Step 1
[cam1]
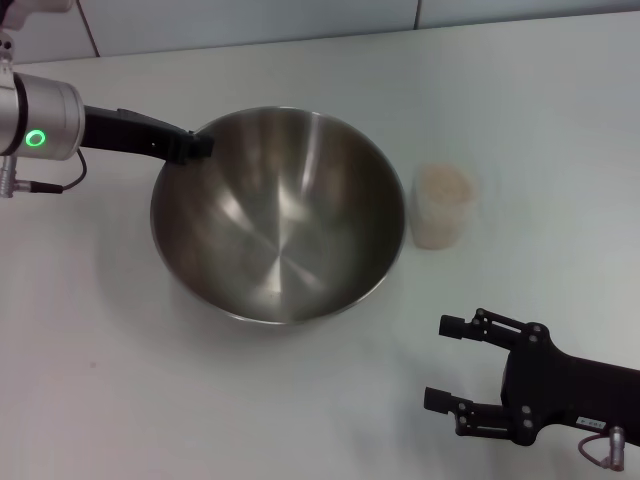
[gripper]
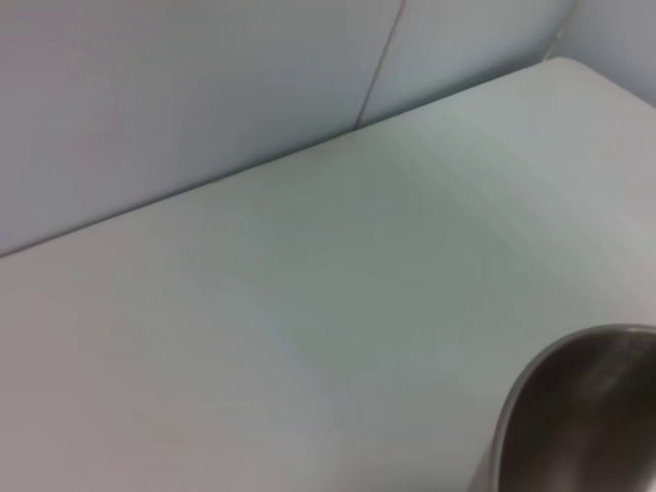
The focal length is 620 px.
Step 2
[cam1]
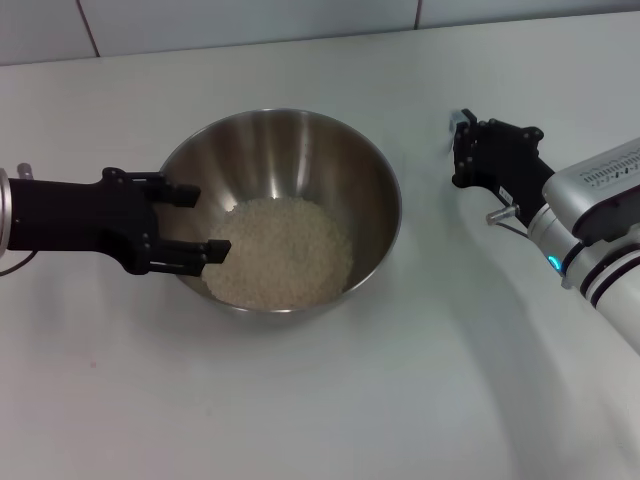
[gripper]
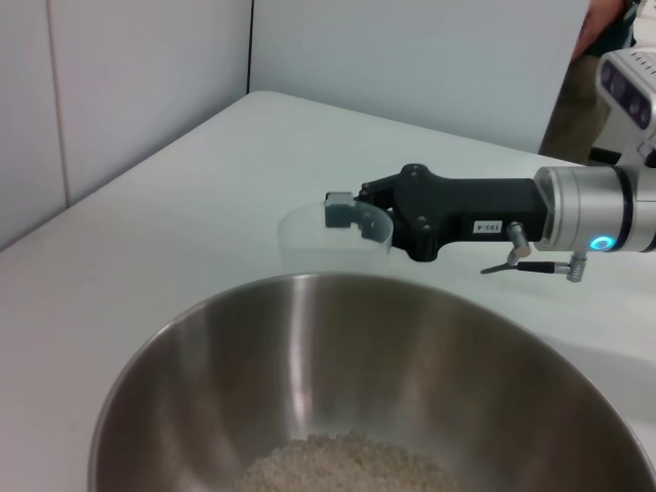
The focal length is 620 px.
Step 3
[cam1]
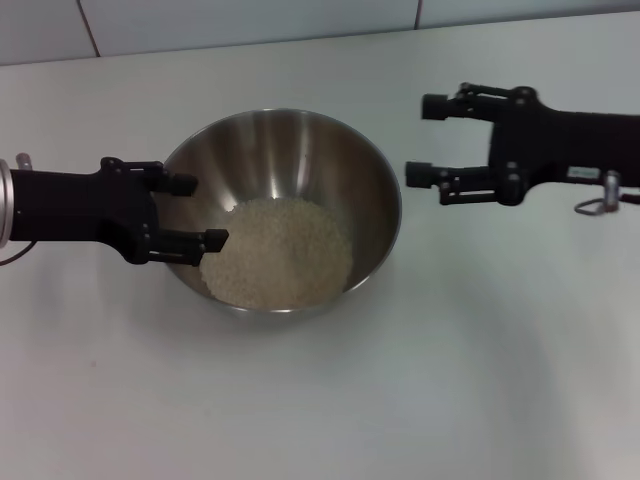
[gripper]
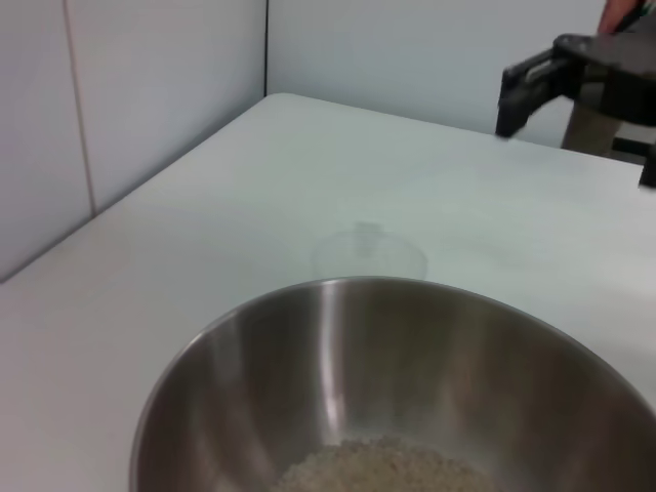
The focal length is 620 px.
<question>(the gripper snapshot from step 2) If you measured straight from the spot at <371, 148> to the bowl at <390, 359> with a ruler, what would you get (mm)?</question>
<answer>My estimate is 389 mm.</answer>
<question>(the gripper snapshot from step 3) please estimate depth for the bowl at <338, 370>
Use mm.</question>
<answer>Close to 348 mm.</answer>
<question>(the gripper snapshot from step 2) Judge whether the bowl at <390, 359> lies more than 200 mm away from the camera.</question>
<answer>Yes</answer>
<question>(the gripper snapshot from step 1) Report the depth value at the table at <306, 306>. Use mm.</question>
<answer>It's 343 mm away.</answer>
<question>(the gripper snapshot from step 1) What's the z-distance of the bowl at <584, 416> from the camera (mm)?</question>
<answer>It's roughly 277 mm from the lens.</answer>
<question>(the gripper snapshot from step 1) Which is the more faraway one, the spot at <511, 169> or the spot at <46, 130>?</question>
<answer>That's the spot at <511, 169>.</answer>
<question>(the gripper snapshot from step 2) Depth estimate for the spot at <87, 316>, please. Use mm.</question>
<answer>About 421 mm.</answer>
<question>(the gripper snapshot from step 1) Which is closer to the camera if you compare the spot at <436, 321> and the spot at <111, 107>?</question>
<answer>Pretty sure it's the spot at <111, 107>.</answer>
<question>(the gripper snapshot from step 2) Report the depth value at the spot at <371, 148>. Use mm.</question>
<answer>The camera is 699 mm from the spot at <371, 148>.</answer>
